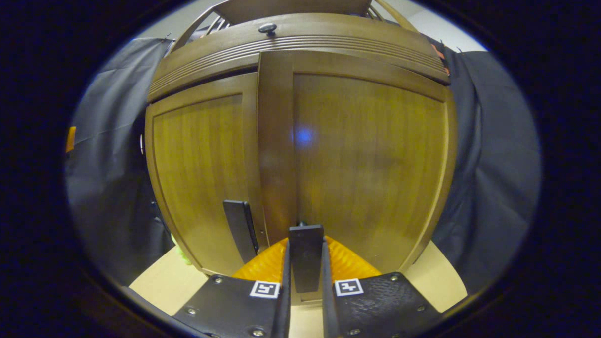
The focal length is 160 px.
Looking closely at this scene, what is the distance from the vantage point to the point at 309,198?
14.4cm

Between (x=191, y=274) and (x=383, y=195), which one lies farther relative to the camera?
(x=191, y=274)

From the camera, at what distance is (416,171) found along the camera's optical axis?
137mm

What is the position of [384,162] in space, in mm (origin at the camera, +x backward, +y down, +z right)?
(-134, -7, 77)

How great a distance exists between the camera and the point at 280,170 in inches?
5.08

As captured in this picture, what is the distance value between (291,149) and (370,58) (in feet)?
0.398

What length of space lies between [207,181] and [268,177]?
73 millimetres

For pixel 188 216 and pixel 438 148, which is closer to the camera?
pixel 438 148

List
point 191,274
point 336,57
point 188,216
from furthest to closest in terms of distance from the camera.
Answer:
point 191,274 → point 188,216 → point 336,57

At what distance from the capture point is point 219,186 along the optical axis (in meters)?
0.147

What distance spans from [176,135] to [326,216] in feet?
0.613

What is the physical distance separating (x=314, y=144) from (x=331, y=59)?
0.086 metres

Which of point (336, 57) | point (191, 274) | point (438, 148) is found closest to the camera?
point (336, 57)

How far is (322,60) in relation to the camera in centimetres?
10.4

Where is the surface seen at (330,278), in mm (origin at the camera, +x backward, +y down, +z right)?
(-69, 70, 16)

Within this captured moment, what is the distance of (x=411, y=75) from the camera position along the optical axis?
4.05 inches

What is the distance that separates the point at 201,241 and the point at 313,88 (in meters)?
0.261

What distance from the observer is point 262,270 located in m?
0.082

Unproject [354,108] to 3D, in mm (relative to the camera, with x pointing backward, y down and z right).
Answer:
(-118, -57, 44)

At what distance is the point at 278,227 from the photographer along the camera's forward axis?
5.70 inches

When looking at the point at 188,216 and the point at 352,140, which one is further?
the point at 188,216

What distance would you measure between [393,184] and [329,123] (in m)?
0.093

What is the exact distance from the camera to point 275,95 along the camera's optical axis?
4.38 inches
